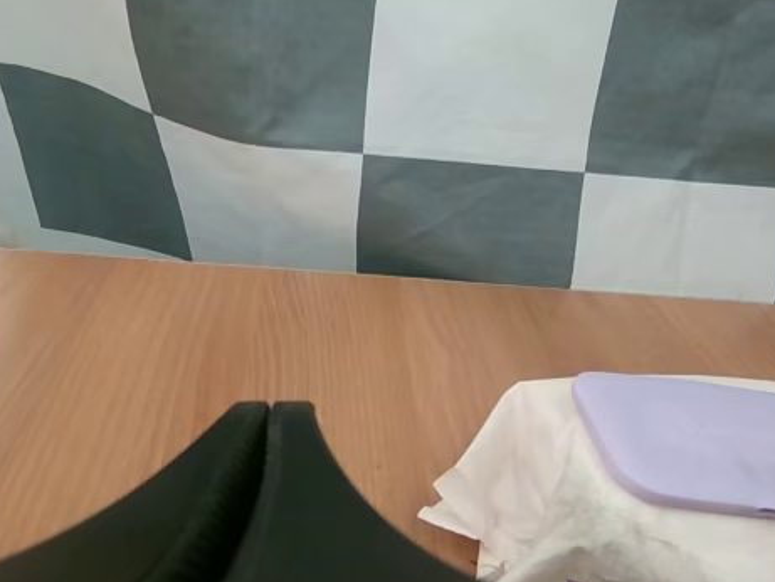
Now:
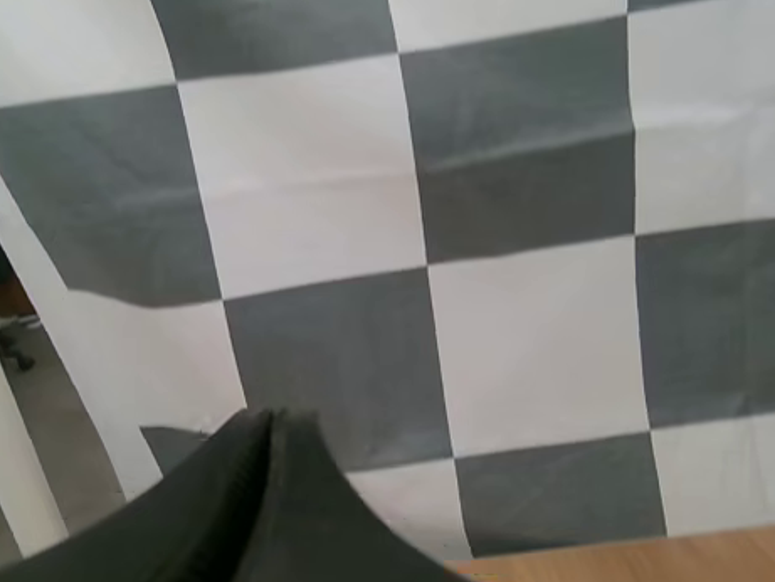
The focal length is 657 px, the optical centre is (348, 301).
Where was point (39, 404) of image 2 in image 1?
out of view
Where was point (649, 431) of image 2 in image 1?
[583, 173]
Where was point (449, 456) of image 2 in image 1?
[358, 151]
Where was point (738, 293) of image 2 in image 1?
[723, 29]
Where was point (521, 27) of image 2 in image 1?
out of view
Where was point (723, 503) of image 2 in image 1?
[636, 268]
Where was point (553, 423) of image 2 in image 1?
[484, 137]
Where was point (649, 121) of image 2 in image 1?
out of view
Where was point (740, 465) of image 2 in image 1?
[664, 231]
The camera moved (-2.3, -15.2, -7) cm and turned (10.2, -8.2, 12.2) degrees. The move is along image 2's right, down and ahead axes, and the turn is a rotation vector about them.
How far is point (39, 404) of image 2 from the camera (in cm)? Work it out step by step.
In image 1: out of view, so can't triangulate
Depth ≈ 244.1 cm
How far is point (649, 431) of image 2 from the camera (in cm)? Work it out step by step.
In image 1: (583, 173)
Lens distortion: small
Corrected for the turn = (583, 173) rotated by (-10.2, 8.2, -12.2) degrees = (665, 228)
Parallax in y = 228 − 431 = -203 px
Pixels from centre = 228 − 301 = -73 px
Depth = (focal length × move down − pixels from centre × move ahead) / parallax = (657 × (-15.2) − (-73) × (-7)) / (-203) = (-9986.4 − 511) / (-203) = -10497.4 / (-203) = 51.7 cm
